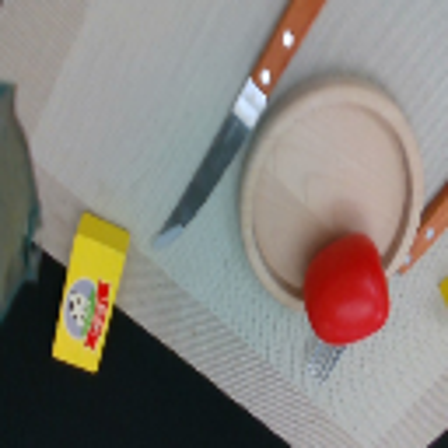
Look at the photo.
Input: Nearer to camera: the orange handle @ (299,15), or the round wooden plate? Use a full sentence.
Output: Between the orange handle @ (299,15) and the round wooden plate, the one closer to the camera is the orange handle.
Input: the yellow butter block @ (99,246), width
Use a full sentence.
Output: The yellow butter block @ (99,246) has a width of 3.3cm.
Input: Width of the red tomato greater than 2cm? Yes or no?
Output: yes
